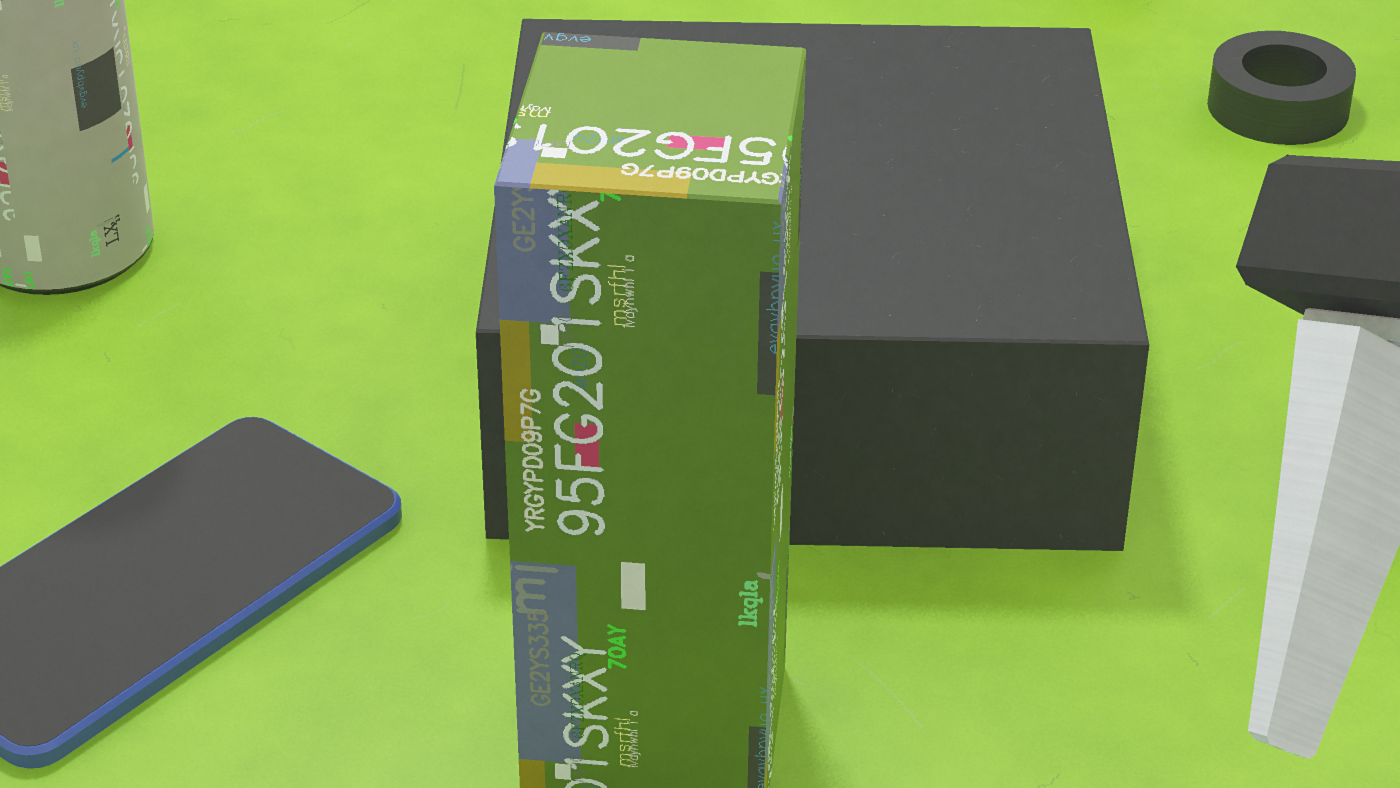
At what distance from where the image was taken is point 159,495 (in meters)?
0.866

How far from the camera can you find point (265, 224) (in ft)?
3.297

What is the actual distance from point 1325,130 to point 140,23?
46.8 cm

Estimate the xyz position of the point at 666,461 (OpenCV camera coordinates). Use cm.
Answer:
(-0.8, 1.7, 68.5)

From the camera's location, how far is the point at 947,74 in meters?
0.937

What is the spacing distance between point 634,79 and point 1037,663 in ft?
0.780

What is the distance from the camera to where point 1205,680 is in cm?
81.4

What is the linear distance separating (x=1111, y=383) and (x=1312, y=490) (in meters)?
0.204

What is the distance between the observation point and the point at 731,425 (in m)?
0.676

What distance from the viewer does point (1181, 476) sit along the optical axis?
0.891m

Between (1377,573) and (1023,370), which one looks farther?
(1023,370)

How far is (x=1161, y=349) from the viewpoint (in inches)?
37.28

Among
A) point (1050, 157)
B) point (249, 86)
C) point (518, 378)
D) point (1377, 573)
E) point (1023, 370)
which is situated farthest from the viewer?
point (249, 86)

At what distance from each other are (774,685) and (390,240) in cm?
30.0

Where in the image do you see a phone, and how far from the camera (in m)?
(171,578), 0.834 m

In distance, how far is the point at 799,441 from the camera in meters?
0.837

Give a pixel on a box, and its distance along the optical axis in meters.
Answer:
(650,406), 0.675 meters

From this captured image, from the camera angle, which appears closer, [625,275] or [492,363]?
[625,275]

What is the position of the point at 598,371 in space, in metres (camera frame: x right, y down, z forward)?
(-0.024, -0.005, 0.671)
